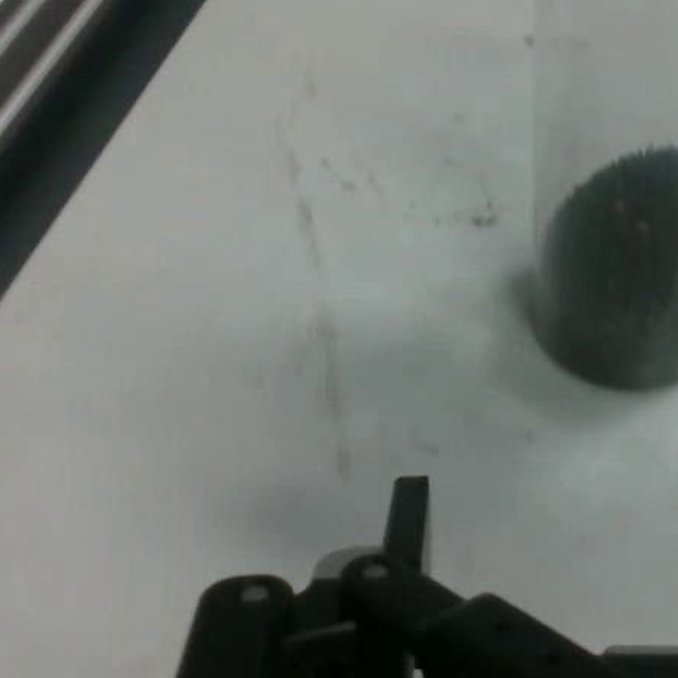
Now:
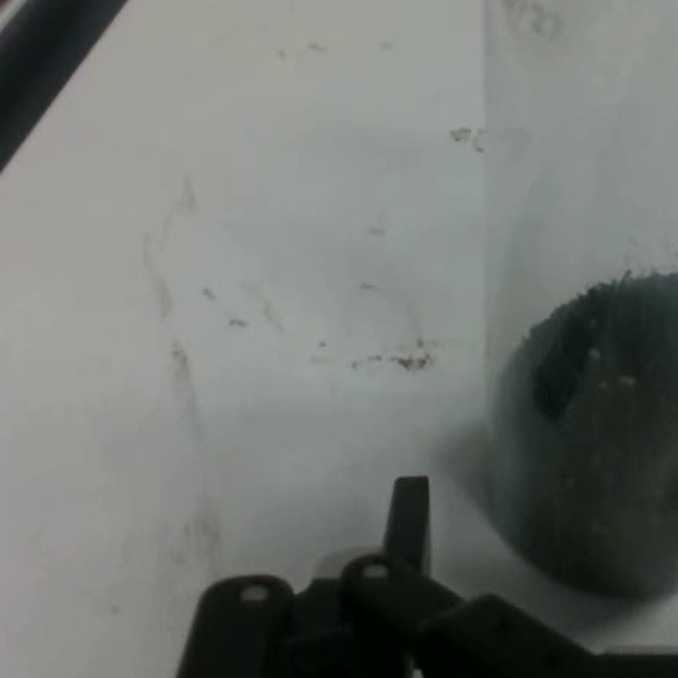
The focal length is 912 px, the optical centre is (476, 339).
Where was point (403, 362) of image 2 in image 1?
[475, 221]
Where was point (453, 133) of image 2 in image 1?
[526, 39]
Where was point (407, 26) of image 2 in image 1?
out of view
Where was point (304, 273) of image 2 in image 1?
[400, 150]
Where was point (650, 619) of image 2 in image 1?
[648, 408]
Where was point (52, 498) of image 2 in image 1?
[214, 306]
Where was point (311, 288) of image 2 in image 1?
[405, 162]
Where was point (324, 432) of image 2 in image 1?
[413, 269]
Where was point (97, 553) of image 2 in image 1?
[248, 345]
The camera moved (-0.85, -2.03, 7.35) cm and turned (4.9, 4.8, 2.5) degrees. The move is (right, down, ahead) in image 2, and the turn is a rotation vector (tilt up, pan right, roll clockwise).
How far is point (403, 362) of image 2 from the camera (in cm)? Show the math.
Same point in image 1: (475, 221)
Lens distortion: small
With the camera's turn undone = (475, 221) rotated by (-4.9, -4.8, -2.5) degrees = (395, 301)
Shift in y = 301 - 362 = -61 px
Pixels from centre = 301 - 339 = -38 px
Depth = (focal length × move down - pixels from centre × move ahead) / shift = (912 × (-2.03) - (-38) × 7.35) / (-61) = (-1851.36 - (-279.3)) / (-61) = -1572.06 / (-61) = 25.8 cm
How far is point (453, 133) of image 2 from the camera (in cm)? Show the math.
Same point in image 1: (526, 39)
Lens distortion: small
With the camera's turn undone = (526, 39) rotated by (-4.9, -4.8, -2.5) degrees = (438, 123)
Shift in x = 438 - 453 = -15 px
Pixels from centre = 438 - 476 = -38 px
Depth = (focal length × move right - pixels from centre × move ahead) / shift = (912 × (-0.85) - (-38) × 7.35) / (-15) = (-775.2 - (-279.3)) / (-15) = -495.9 / (-15) = 33.1 cm
